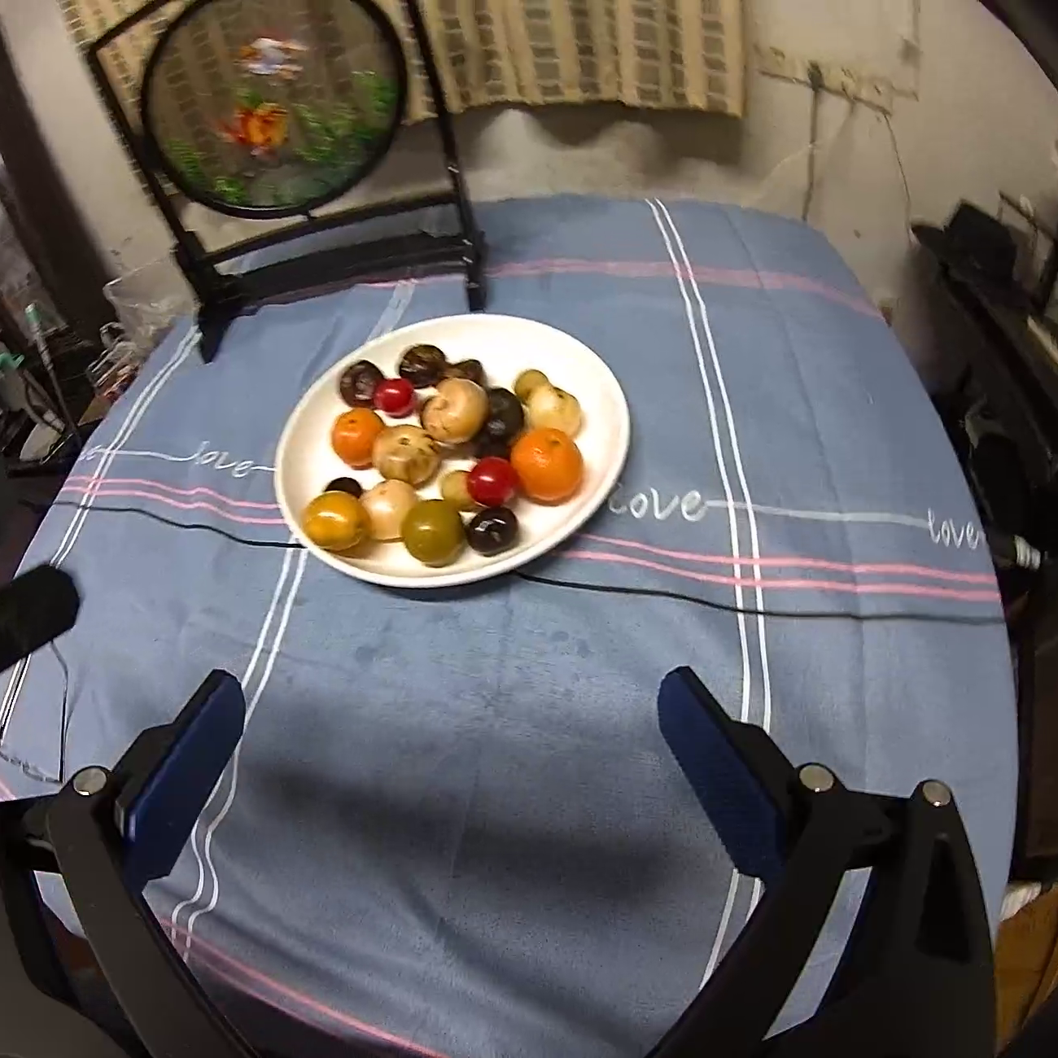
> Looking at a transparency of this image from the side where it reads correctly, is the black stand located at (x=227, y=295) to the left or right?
left
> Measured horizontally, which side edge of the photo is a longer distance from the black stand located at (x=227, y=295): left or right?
right
